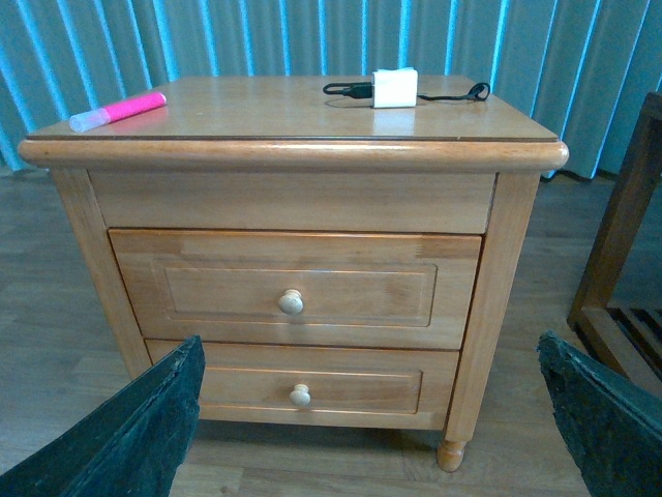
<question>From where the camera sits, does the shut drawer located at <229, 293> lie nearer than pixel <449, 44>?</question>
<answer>yes</answer>
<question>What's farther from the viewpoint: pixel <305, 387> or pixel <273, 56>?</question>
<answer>pixel <273, 56></answer>
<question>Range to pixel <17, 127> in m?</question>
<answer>1.57 meters</answer>
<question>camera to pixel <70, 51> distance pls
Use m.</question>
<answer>1.39 meters</answer>
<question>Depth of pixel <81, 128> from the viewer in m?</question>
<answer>0.38 meters</answer>
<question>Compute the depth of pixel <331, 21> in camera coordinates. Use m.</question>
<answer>1.37 meters</answer>
